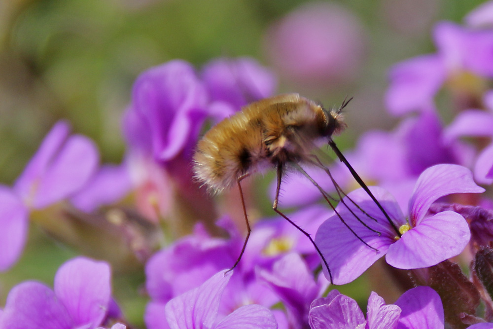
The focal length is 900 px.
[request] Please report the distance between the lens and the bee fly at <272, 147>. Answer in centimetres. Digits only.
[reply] 6.2
